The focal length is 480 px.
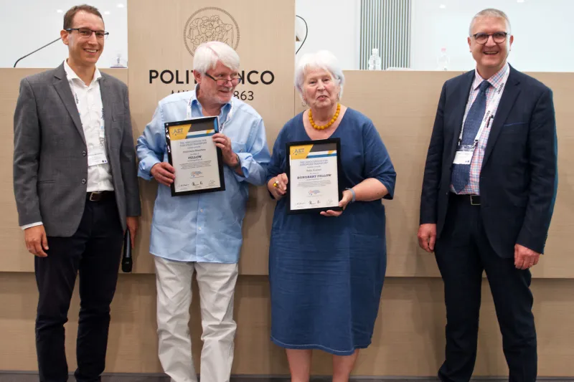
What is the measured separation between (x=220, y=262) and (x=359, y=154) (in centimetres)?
85

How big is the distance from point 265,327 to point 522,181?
1590mm

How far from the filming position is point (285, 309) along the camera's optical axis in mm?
2283

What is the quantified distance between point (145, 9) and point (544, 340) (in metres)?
2.93

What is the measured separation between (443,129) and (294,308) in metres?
1.14

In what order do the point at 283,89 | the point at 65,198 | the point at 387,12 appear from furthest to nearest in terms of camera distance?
the point at 387,12
the point at 283,89
the point at 65,198

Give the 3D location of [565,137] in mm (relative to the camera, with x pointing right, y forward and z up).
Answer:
(1524, 2629, 290)

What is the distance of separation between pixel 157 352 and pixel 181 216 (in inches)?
39.2

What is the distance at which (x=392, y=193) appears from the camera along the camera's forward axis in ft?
7.43

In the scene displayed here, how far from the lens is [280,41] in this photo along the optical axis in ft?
8.63

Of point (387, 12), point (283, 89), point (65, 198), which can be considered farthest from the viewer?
point (387, 12)

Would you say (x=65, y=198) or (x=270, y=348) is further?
(x=270, y=348)

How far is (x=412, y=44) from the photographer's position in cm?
618

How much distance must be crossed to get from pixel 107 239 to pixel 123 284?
0.53 meters

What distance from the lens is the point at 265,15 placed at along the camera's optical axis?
2625mm

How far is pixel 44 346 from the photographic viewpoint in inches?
88.7

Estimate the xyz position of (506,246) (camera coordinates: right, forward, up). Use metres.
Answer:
(0.99, 2.17, -0.25)

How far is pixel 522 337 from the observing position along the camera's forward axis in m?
2.22

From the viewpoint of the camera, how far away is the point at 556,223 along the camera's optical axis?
267cm

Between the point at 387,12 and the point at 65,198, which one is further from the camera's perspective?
the point at 387,12

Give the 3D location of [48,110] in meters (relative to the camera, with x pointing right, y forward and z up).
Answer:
(-1.09, 2.21, 0.37)

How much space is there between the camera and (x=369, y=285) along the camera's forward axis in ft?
7.45
